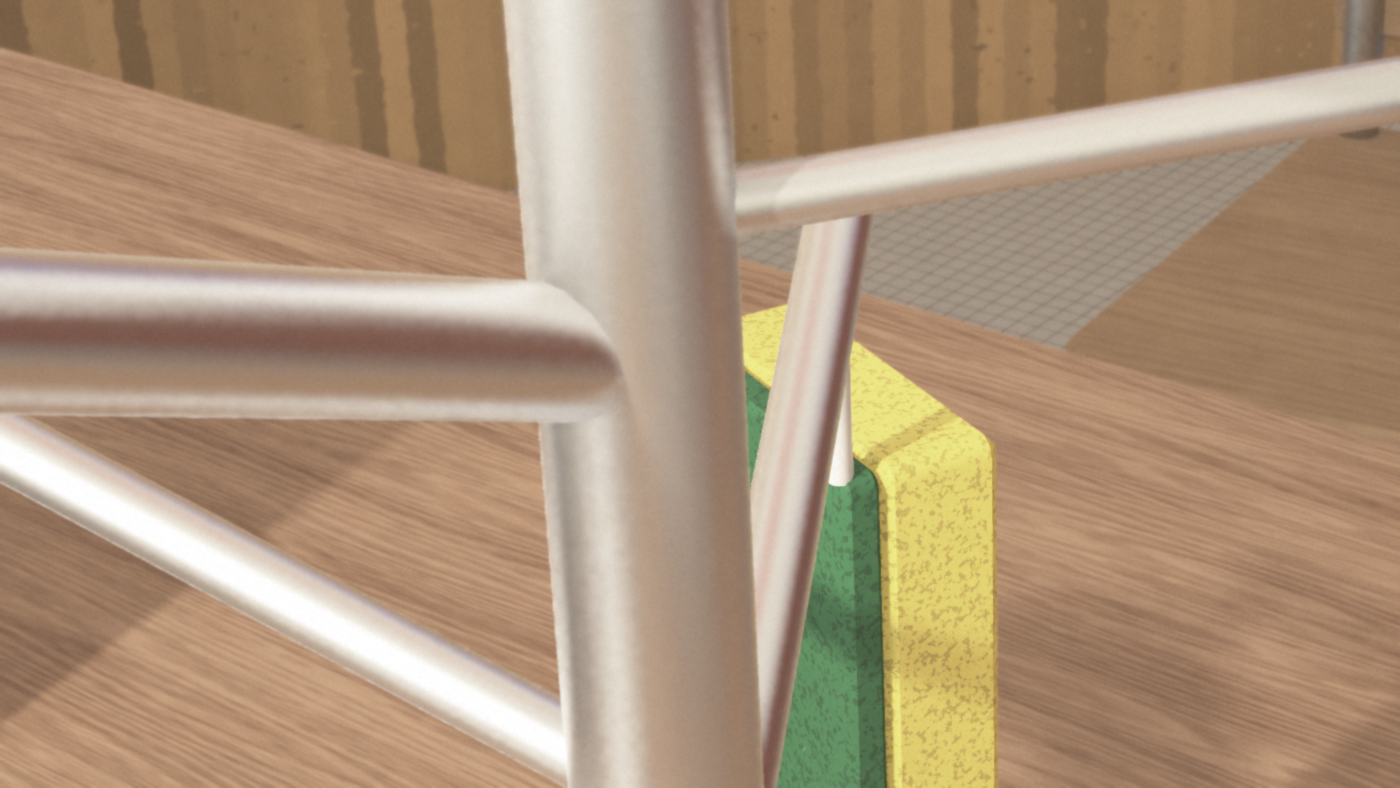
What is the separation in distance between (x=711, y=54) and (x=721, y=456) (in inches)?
1.49

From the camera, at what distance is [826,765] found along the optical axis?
1.419 feet

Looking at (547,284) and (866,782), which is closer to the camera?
(547,284)

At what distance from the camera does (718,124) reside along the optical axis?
0.248m

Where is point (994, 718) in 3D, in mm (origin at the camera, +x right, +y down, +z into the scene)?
(44, 48, 434)

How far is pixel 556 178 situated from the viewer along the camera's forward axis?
9.74 inches

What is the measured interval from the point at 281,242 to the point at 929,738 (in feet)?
1.908

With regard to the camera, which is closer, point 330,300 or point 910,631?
point 330,300

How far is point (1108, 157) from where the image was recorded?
25.8cm

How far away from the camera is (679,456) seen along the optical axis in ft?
0.847

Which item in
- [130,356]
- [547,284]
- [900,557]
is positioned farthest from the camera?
[900,557]

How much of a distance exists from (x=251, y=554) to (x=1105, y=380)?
1.905ft

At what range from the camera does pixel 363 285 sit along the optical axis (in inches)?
9.25

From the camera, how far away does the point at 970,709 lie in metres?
0.430

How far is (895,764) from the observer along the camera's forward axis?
1.405 feet

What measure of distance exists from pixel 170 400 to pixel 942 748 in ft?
0.750

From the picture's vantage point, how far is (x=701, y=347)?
255mm

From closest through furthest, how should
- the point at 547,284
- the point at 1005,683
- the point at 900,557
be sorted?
the point at 547,284
the point at 900,557
the point at 1005,683

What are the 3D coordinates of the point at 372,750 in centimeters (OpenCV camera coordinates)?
(-7.9, 8.6, 69.8)

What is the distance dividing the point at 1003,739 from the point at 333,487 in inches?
8.84

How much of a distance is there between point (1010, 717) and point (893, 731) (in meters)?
0.277

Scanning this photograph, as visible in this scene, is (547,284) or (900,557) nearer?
(547,284)

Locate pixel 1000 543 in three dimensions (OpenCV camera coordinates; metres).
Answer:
(0.080, 0.040, 0.772)
